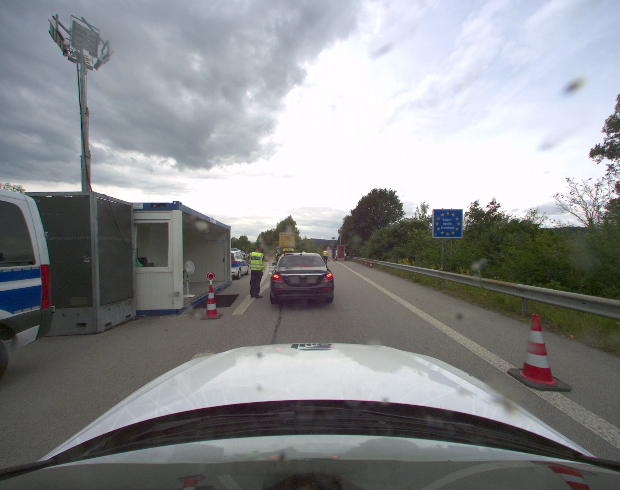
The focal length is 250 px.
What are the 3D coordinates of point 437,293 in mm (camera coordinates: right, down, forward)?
(4532, 1686, 8814)

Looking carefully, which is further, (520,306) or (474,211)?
(474,211)

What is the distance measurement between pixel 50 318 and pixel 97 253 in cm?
188

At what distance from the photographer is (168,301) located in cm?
615

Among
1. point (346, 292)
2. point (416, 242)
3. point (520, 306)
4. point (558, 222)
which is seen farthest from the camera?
point (416, 242)

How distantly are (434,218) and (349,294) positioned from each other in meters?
7.48

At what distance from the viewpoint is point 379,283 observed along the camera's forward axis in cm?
1131

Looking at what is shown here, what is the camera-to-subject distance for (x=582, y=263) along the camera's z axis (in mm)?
6550

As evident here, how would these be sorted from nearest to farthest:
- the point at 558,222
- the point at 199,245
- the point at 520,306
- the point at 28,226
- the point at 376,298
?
the point at 28,226 < the point at 520,306 < the point at 376,298 < the point at 199,245 < the point at 558,222

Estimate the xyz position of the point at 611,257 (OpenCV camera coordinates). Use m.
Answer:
(7.57, 0.31, 6.26)

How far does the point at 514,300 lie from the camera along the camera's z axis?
20.9 feet

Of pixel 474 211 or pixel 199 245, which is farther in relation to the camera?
pixel 474 211

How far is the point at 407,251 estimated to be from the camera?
66.7 feet

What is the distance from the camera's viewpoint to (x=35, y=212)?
10.6ft

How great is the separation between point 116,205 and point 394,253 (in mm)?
19144

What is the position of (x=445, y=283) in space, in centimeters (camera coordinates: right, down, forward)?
(528, 148, 967)

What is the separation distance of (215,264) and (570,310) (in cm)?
1217

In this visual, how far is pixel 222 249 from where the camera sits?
39.9 feet

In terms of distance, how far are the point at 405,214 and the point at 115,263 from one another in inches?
1654

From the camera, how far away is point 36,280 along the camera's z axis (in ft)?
10.3

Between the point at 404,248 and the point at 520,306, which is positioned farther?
the point at 404,248

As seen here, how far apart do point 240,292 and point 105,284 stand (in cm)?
467

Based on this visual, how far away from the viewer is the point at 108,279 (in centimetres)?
506
